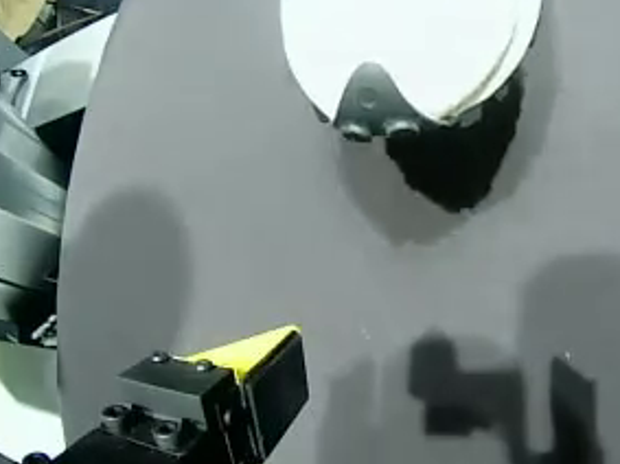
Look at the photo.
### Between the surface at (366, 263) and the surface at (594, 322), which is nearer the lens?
The surface at (594, 322)

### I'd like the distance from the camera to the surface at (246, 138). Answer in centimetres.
Around 29.7 cm

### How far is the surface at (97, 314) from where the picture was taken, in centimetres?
Around 31.3 cm

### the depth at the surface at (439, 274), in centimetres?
Around 22.7 cm

